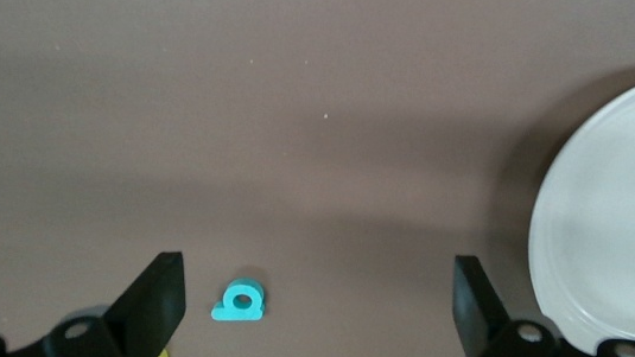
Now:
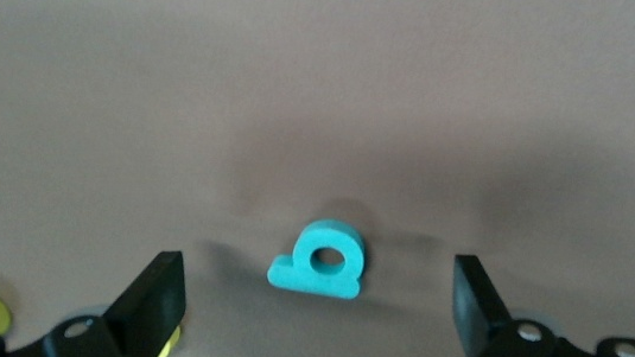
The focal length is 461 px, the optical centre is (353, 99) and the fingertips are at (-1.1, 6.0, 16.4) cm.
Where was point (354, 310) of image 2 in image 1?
[263, 325]
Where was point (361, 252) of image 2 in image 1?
[259, 294]
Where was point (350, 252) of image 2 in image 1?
[254, 296]
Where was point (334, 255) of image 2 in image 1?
[245, 298]
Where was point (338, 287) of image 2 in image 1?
[250, 314]
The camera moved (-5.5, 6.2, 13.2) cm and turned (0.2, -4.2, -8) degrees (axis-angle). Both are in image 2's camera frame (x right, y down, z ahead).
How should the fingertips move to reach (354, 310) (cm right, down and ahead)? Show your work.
Match in image 1: (263, 325)
Lens distortion: small
Corrected for the turn = (263, 325) rotated by (-0.2, 4.2, 8) degrees = (267, 312)
Shift in x = 267 − 354 = -87 px
Pixels from centre = 267 − 353 = -86 px
Depth = (focal length × move right − pixels from centre × move ahead) ÷ shift = (461 × (-5.5) − (-86) × 13.2) ÷ (-87) = (-2535.5 − (-1135.2)) ÷ (-87) = -1400.3 ÷ (-87) = 16.1 cm
Right of the camera = (x − centre x) × depth ÷ focal length = (354 − 353) × 16.1 ÷ 461 = 0.0 cm
Down from the camera = (y − centre y) × depth ÷ focal length = (310 − 99) × 16.1 ÷ 461 = 7.4 cm
From the fingertips = (right, down, depth) − fingertips = (0.0, 7.4, 16.1) − (-1.1, 6.0, 16.4) = (1.1, 1.4, -0.3) cm
Between the fingers? maybe
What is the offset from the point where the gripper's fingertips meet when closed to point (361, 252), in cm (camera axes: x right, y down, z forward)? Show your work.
Match in image 1: (259, 294)
Lens distortion: small
Corrected for the turn = (259, 294) rotated by (-0.2, 4.2, 8) degrees = (268, 281)
Shift in x = 268 − 361 = -93 px
Pixels from centre = 268 − 353 = -85 px
Depth = (focal length × move right − pixels from centre × move ahead) ÷ shift = (461 × (-5.5) − (-85) × 13.2) ÷ (-93) = (-2535.5 − (-1122)) ÷ (-93) = -1413.5 ÷ (-93) = 15.2 cm
Right of the camera = (x − centre x) × depth ÷ focal length = (361 − 353) × 15.2 ÷ 461 = 0.3 cm
Down from the camera = (y − centre y) × depth ÷ focal length = (252 − 99) × 15.2 ÷ 461 = 5.0 cm
From the fingertips = (right, down, depth) − fingertips = (0.3, 5.0, 15.2) − (-1.1, 6.0, 16.4) = (1.4, -1.0, -1.2) cm
Between the fingers? yes
